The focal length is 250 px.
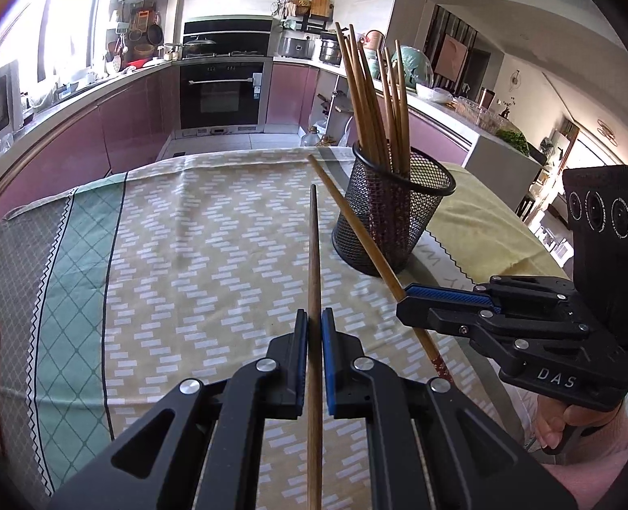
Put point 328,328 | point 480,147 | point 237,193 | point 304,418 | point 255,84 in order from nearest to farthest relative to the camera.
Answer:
point 328,328 < point 304,418 < point 237,193 < point 480,147 < point 255,84

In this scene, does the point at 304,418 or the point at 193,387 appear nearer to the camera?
the point at 193,387

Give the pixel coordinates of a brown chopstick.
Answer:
(313, 253)

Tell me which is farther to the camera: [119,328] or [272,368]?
[119,328]

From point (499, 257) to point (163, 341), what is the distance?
0.388 meters

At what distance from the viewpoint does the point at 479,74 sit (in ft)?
8.675

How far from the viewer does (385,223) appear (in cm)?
18.1

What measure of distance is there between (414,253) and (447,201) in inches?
6.59

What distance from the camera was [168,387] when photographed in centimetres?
12.1

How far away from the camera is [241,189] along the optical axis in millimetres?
272

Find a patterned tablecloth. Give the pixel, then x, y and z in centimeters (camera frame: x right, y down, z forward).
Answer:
(190,253), at (-10.7, -0.1, 19.7)

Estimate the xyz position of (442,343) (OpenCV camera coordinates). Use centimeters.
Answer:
(10.7, 7.4, 17.9)

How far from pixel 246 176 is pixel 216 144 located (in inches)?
78.77

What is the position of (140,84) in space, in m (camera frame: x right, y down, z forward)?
(-1.021, -1.004, 0.931)

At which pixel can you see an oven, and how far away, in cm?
[222,92], 176.0 cm

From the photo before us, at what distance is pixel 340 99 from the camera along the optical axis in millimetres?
1472

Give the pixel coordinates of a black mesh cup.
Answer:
(394, 213)

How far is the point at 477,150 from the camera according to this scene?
1.951ft

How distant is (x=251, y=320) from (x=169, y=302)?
66 mm

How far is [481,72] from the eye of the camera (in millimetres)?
2616

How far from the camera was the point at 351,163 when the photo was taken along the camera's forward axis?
0.351m
